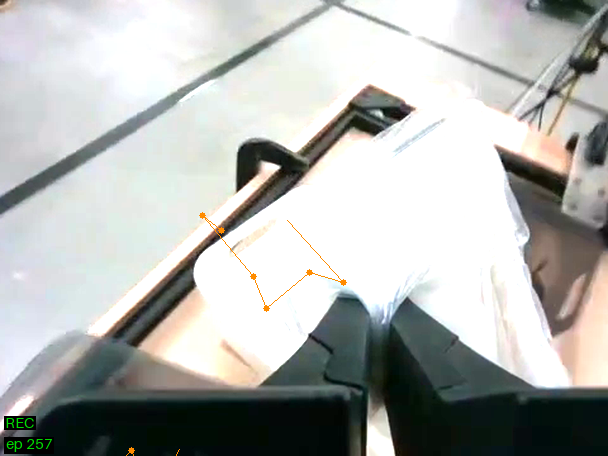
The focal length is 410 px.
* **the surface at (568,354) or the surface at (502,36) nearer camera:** The surface at (568,354).
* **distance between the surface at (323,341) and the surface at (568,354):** 0.395 meters.
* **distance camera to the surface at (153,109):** 1.804 meters.
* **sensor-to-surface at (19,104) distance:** 1.750 meters.
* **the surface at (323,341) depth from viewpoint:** 0.074 meters.
